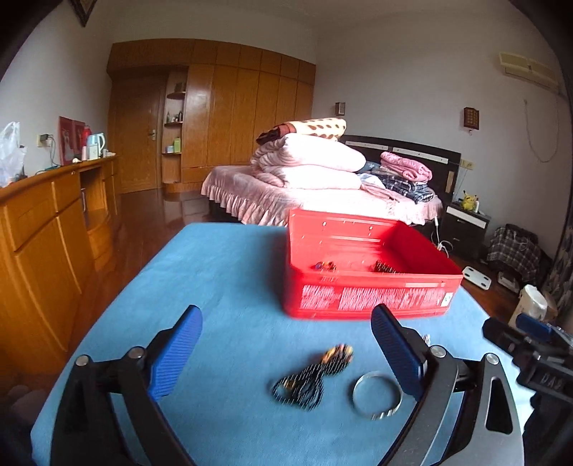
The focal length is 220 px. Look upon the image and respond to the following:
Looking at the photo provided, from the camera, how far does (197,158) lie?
9.787 feet

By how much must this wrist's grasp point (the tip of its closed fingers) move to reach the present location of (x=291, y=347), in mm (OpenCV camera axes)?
(5, 70, 77)

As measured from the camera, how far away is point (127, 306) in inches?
8.72

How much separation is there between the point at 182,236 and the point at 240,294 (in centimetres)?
22.8

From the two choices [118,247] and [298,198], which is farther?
[118,247]

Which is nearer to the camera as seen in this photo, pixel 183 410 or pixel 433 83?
pixel 183 410

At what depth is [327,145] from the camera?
47.92 inches

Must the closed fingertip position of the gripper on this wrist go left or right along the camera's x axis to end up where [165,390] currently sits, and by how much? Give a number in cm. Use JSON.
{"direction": "left", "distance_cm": 4.5}

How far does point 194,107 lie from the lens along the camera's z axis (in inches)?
102.27

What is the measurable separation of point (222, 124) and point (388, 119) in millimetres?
2431

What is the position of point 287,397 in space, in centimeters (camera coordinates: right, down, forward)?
(0.0, 12.9, 15.3)

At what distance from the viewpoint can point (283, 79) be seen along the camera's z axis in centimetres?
304.8

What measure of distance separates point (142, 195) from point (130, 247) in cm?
198.9

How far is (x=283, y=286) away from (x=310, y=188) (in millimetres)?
1021

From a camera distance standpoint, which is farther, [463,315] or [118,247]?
[118,247]

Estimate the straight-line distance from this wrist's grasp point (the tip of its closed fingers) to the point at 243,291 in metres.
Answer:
0.17

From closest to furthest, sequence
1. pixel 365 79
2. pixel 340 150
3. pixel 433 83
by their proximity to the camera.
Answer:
pixel 340 150 < pixel 433 83 < pixel 365 79

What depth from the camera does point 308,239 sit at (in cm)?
44.6

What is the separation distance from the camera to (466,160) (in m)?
1.68

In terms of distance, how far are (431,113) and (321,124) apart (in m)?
1.88

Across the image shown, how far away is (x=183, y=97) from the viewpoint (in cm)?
255.8

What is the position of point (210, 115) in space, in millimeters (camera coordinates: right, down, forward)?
(-1161, -1942, 2777)

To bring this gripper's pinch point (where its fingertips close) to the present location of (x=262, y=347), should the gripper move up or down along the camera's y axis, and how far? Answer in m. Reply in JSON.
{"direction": "down", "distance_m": 0.069}

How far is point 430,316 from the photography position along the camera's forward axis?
0.823 feet

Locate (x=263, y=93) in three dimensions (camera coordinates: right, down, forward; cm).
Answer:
(-38.8, -250.4, 301.7)

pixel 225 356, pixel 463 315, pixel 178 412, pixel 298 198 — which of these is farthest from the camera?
pixel 298 198

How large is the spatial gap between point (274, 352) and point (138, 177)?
3.92m
